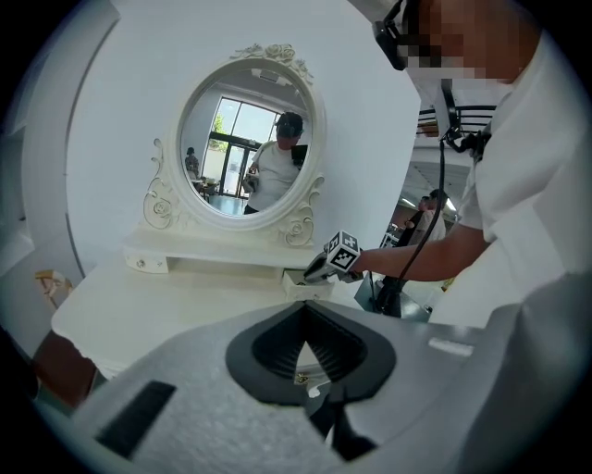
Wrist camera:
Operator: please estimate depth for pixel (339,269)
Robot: 35.6cm
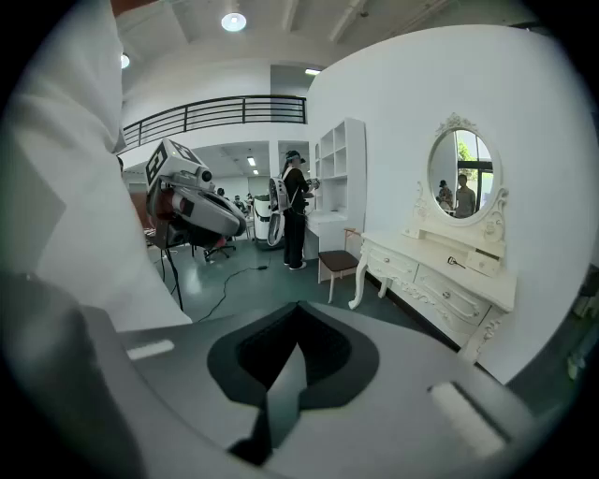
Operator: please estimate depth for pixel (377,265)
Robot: 90.8cm
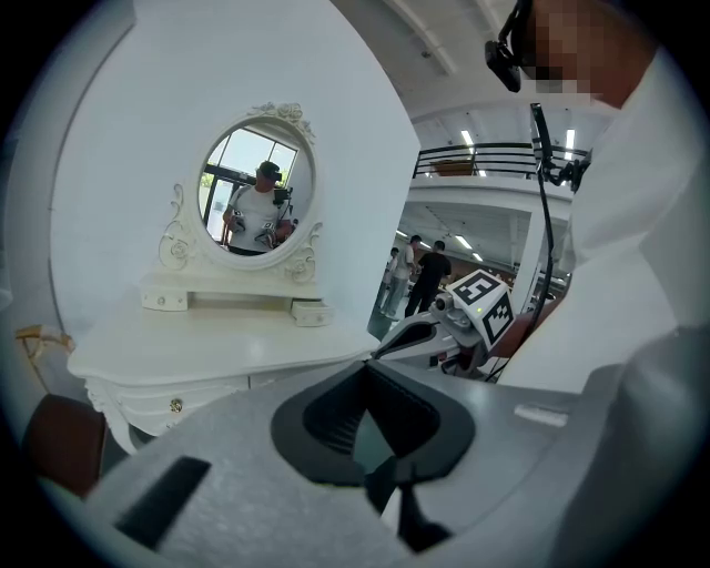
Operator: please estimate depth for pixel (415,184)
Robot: 320.8cm
